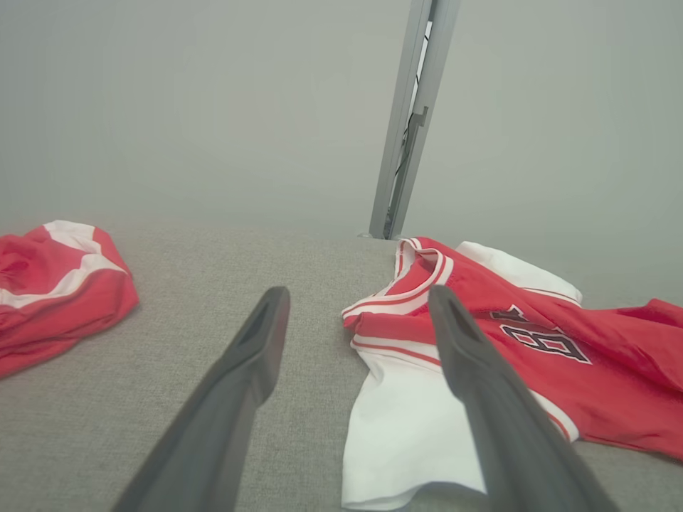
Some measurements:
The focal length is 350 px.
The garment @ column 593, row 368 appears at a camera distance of 10.1 in.
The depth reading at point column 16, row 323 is 8.4 in.
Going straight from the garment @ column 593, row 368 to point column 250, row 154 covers 24.5 in.
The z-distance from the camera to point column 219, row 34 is 22.6 in.
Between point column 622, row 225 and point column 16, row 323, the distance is 38.0 in.
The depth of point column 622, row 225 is 28.3 in.
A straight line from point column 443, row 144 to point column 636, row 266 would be 22.1 in long.
